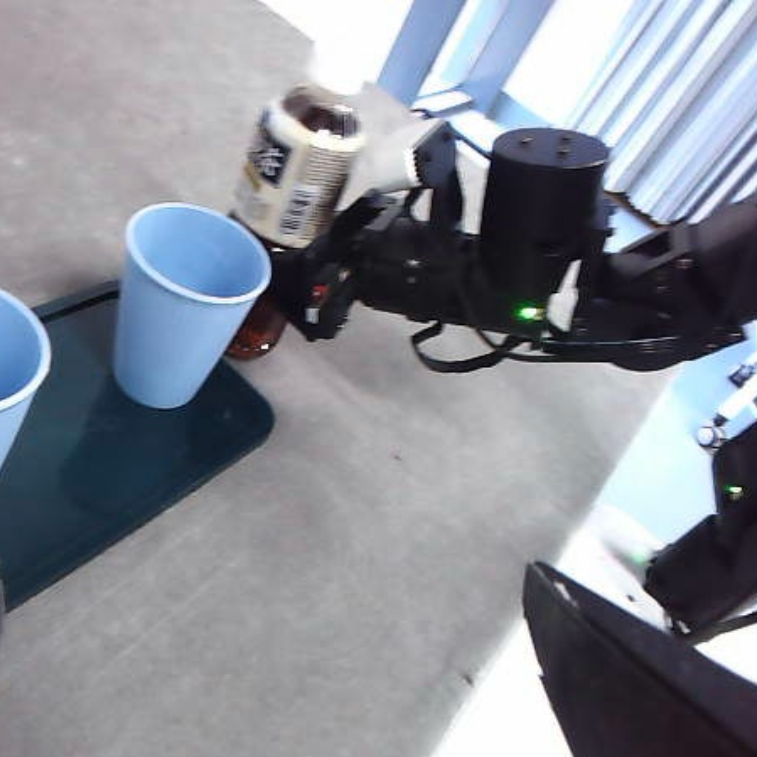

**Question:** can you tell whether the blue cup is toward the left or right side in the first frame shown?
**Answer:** left

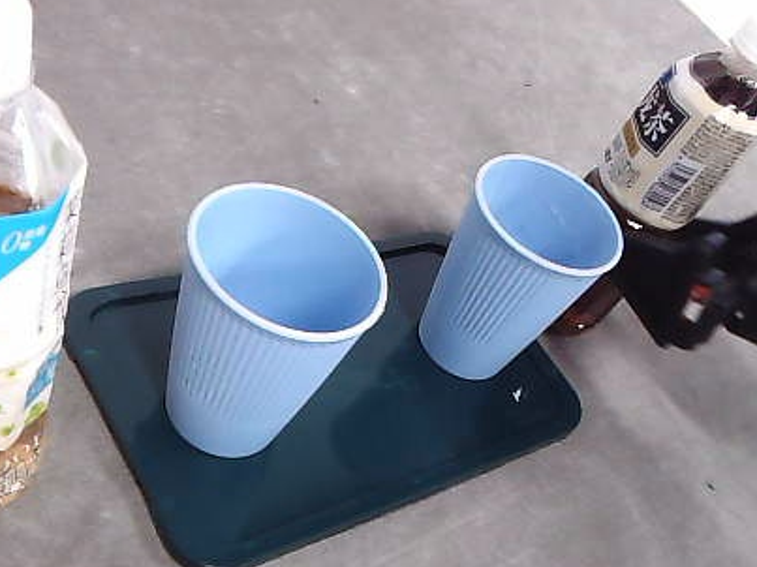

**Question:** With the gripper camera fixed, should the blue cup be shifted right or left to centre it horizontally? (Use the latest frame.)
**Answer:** left

